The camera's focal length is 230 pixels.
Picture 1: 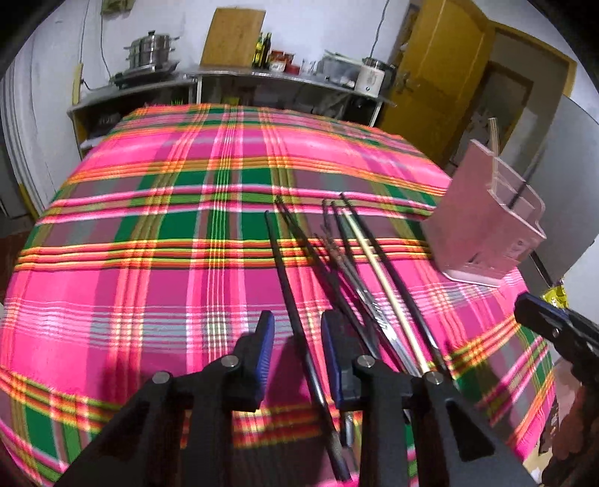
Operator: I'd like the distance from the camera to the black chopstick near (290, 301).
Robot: 6.6 in
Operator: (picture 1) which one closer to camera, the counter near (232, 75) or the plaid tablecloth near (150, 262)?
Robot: the plaid tablecloth
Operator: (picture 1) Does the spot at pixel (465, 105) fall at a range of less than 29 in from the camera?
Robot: no
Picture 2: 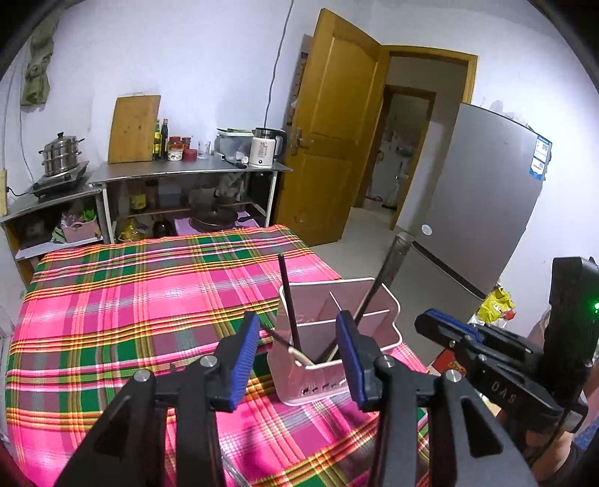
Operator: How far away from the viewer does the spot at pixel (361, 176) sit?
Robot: 77.6 in
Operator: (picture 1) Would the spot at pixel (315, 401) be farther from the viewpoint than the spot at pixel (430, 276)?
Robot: no
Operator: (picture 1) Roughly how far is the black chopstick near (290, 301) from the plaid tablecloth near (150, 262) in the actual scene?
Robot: 4.6 in
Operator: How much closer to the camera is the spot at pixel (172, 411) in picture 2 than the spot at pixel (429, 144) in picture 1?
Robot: 50.2 in
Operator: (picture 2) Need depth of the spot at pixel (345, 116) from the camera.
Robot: 58.2 in
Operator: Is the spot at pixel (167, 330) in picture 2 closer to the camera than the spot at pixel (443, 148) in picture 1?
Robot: yes
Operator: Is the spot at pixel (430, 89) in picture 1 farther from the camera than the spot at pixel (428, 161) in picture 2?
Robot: no
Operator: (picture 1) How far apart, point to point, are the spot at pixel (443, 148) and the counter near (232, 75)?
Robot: 69.8 in
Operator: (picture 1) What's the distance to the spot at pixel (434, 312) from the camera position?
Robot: 7.4 in
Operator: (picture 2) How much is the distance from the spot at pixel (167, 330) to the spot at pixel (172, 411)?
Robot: 5.3 in
